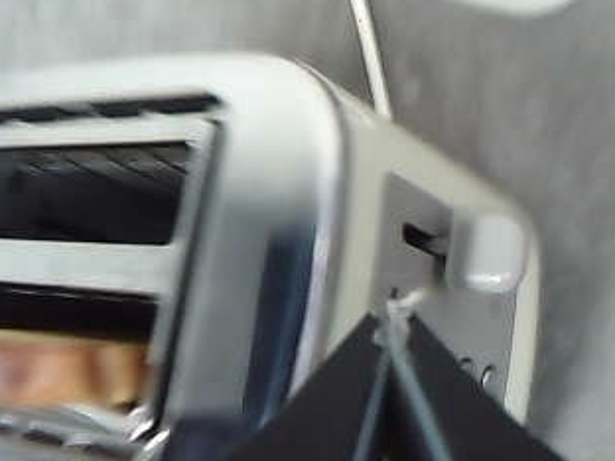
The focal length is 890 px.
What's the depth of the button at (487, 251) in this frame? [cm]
27.5cm
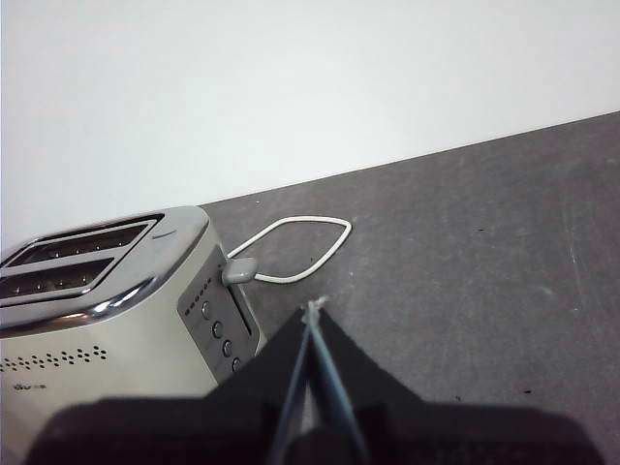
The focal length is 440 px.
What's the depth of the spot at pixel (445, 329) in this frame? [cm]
42.1cm
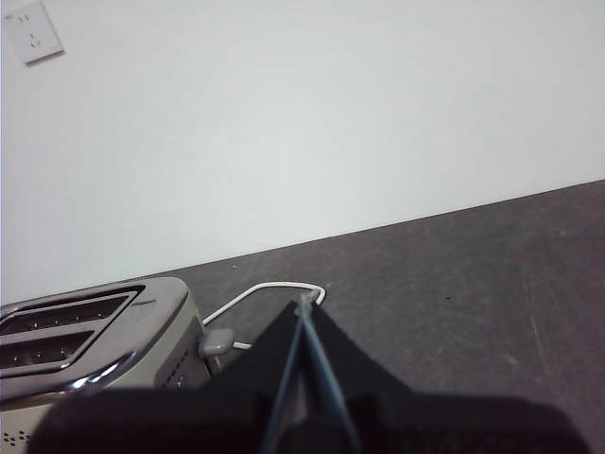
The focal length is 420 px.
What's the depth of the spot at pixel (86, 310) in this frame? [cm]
38.6cm
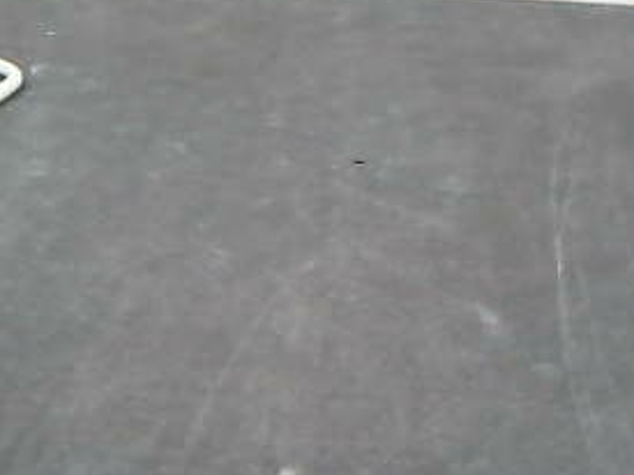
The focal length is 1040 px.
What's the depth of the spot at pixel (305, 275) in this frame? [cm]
40.1cm
